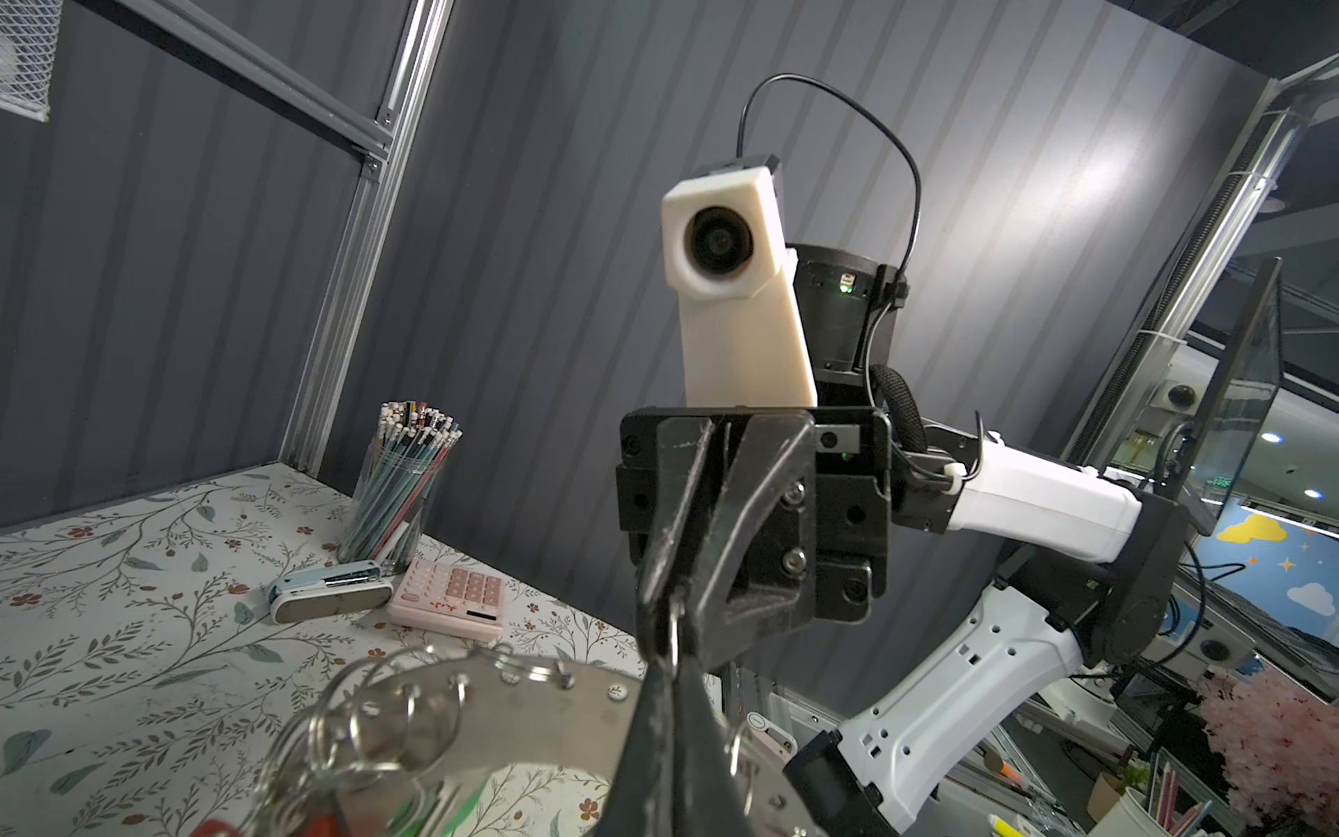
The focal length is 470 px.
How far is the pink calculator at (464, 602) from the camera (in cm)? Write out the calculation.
Physical size ~ 11.7 cm
Opposite edges: (397, 588), (502, 611)
Apparent size = sqrt((502 - 397)**2 + (611 - 588)**2) = 107 px
Distance from the camera = focal length * physical size / apparent size = 470 * 11.7 / 107 = 51.4 cm
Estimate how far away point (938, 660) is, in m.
0.393
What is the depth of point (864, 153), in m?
0.606
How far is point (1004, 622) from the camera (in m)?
0.382
